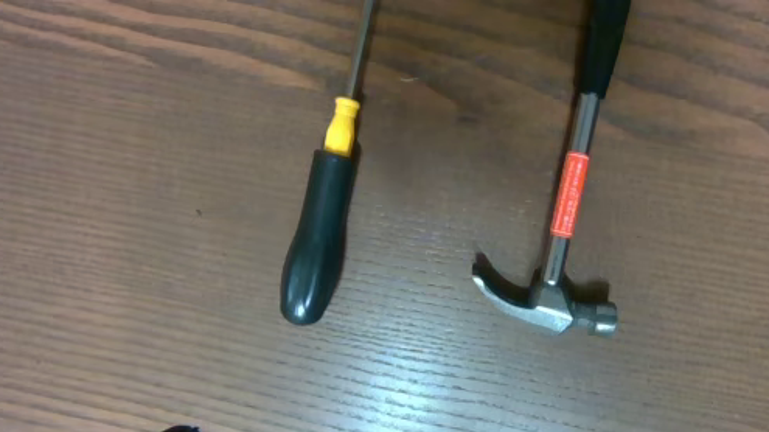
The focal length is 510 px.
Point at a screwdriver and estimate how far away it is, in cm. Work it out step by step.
Pixel: (314, 261)
Opposite edges: (298, 323), (368, 46)
Size in pixels = sqrt((368 - 298)**2 + (323 - 46)**2) = 286 px
Actual size ~ 12.5 cm
Depth = focal length * actual size / size in pixels = 510 * 12.5 / 286 = 22.3 cm
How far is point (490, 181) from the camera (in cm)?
22.6
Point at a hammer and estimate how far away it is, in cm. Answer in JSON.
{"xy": [541, 303], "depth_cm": 22.0}
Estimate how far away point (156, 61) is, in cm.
22.3
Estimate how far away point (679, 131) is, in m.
0.220
